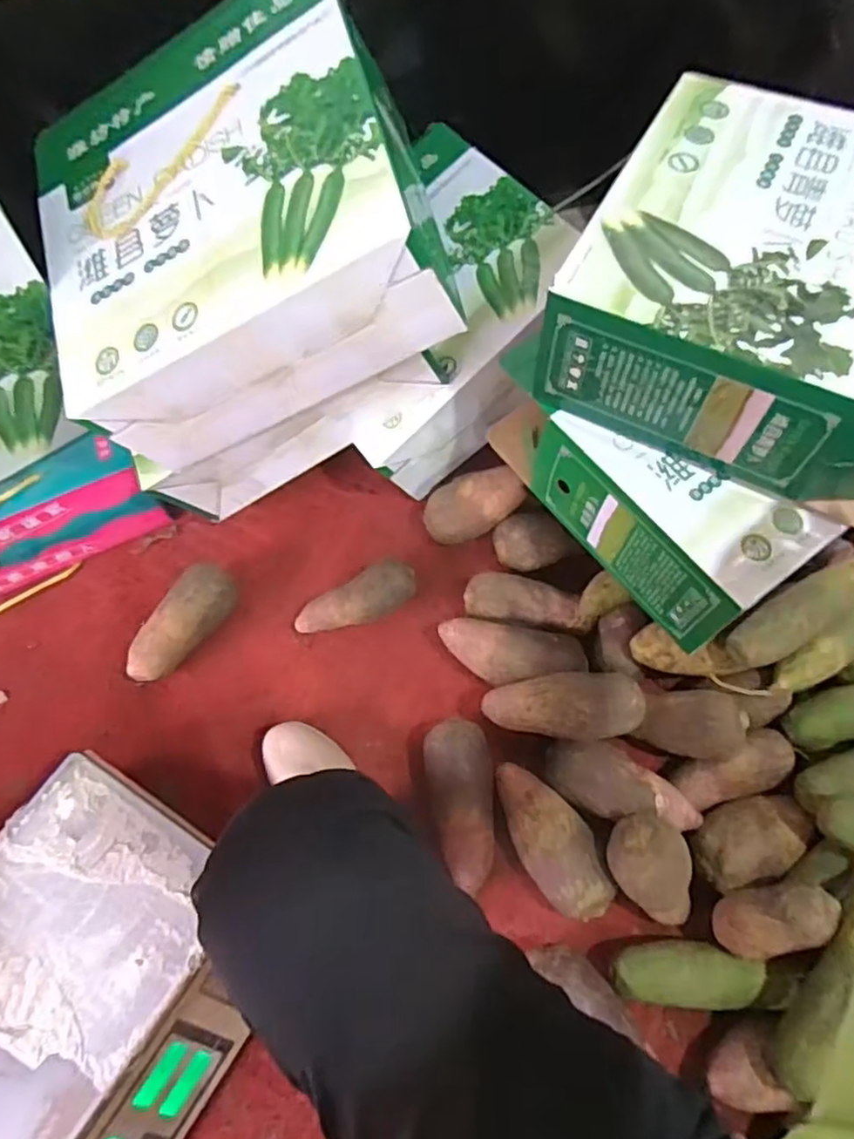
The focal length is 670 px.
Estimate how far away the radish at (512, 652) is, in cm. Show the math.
Edges: (440, 640), (587, 662)
Actual size ≈ 17.9 cm
Apparent size = √((587 − 440)² + (662 − 640)²) = 149 px
Distance from the camera = focal length × actual size / apparent size = 670 × 17.9 / 149 = 80.5 cm
